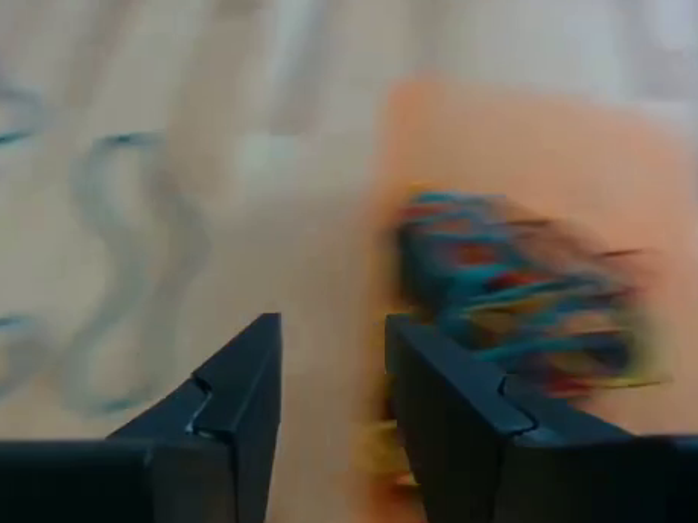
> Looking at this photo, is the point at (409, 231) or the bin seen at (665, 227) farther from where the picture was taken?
That would be the bin seen at (665, 227).
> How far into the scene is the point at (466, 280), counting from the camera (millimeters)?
209 millimeters, roughly.
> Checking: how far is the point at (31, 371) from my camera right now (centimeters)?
Roughly 19.5 centimeters from the viewpoint.
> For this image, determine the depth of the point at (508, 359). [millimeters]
Approximately 196 millimeters.
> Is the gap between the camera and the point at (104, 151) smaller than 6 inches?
No.
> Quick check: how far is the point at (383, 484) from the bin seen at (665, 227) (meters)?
They're about 0.208 meters apart.
